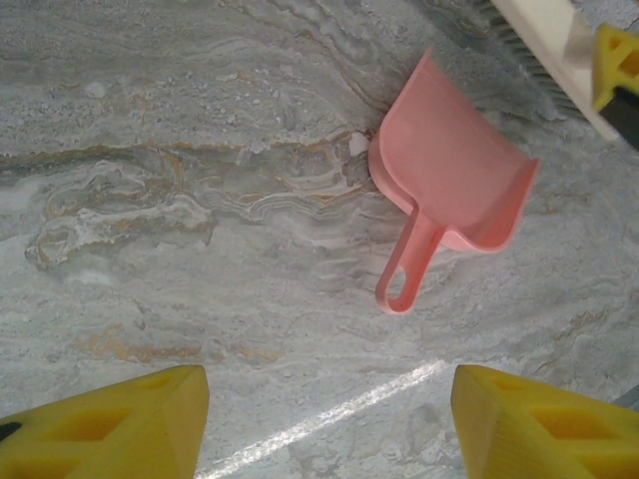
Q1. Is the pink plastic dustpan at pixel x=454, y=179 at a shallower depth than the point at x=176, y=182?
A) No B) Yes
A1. A

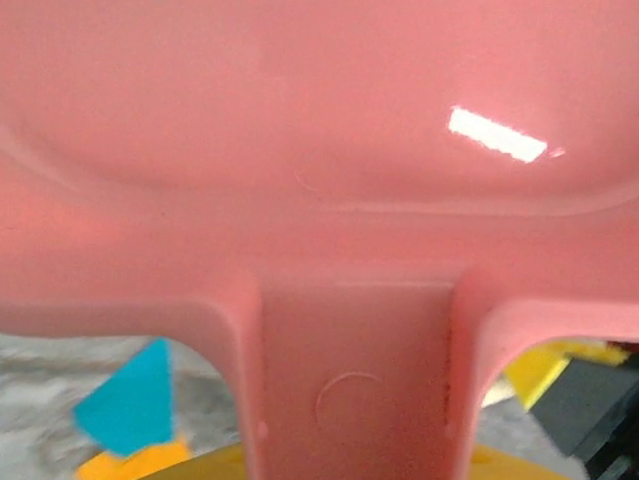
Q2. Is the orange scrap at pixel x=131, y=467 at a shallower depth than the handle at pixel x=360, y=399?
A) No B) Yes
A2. A

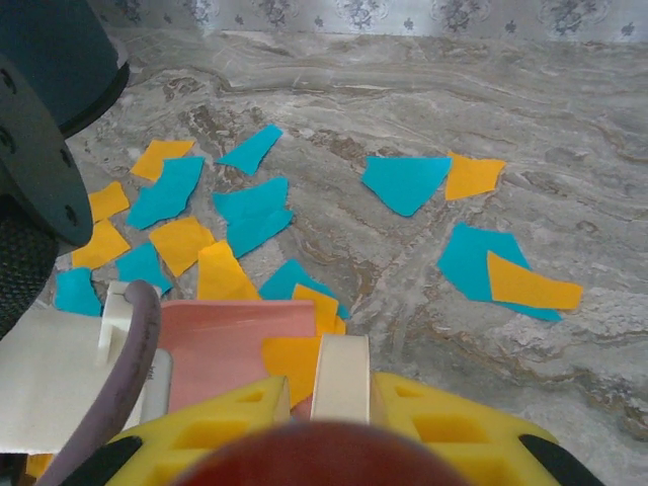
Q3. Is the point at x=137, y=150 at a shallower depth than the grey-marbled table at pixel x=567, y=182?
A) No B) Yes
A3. A

